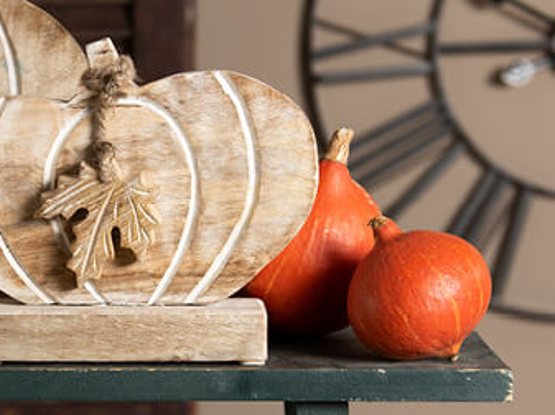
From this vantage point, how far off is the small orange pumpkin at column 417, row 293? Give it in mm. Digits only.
1029
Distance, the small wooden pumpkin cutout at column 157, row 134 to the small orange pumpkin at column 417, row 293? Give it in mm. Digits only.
213
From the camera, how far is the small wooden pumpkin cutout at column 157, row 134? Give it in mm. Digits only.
1059
